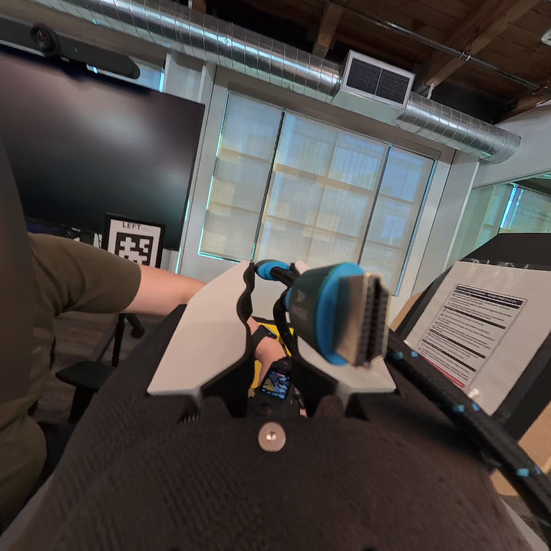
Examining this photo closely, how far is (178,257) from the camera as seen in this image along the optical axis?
9.234ft

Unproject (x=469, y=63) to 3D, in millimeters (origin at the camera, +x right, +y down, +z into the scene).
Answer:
(2082, -2280, 2483)

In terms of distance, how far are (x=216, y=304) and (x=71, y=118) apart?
6.632 ft

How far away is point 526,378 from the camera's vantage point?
1.046 feet

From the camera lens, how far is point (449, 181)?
324.7 centimetres

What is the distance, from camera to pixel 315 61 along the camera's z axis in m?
2.193

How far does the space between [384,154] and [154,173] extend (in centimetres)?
305.8

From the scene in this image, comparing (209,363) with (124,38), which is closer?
(209,363)

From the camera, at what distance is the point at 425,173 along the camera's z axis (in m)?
3.337

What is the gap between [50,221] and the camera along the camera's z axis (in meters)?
1.477

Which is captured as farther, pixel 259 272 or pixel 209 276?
pixel 209 276

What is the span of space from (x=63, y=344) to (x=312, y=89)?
317.7 cm

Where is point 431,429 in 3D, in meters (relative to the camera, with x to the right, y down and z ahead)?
(0.037, 0.037, 0.055)

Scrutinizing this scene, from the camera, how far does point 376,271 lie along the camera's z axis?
346.3 cm

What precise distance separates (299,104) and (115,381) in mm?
3592

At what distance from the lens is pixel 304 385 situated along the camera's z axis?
7.4cm

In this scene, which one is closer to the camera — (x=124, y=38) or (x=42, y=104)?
(x=42, y=104)

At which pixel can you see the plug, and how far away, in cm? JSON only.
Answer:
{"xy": [337, 313], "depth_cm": 6.1}
